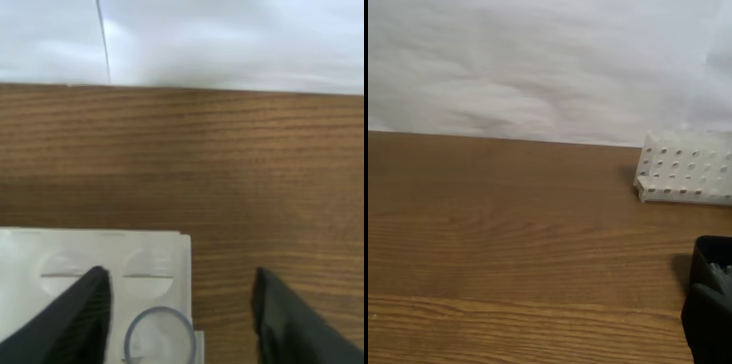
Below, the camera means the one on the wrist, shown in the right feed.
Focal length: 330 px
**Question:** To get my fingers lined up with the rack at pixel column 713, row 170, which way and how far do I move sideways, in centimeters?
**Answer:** right 24.9 cm

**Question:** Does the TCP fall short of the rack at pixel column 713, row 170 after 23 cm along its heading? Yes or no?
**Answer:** yes

